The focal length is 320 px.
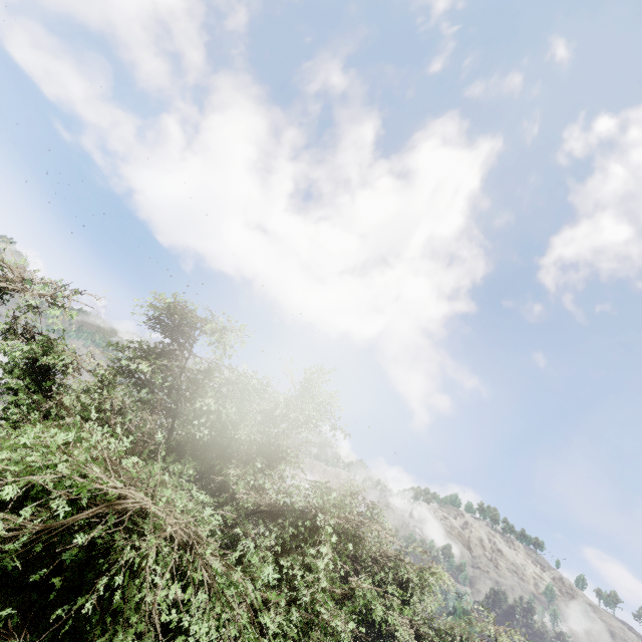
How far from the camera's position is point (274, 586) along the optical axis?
471 centimetres

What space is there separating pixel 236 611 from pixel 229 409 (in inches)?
108

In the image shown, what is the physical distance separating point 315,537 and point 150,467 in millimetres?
2717

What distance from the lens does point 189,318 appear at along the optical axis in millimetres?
4574

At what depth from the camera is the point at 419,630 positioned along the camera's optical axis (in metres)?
8.02

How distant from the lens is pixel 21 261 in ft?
13.7

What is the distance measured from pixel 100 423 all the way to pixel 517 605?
8809 centimetres

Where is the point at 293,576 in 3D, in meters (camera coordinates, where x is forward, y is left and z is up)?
(5.08, 0.44, -4.04)

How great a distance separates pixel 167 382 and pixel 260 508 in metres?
2.46

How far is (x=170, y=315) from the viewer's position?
430 cm

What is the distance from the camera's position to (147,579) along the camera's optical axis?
173 cm

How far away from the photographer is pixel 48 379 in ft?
13.9

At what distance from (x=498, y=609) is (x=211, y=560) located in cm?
9067

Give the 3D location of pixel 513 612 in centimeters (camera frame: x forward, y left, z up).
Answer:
(6172, -3693, -5603)

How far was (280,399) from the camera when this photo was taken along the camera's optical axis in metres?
4.97

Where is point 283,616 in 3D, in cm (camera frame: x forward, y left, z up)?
(345, 40, -318)

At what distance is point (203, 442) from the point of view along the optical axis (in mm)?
4562

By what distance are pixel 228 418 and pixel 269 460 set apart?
53.0 inches
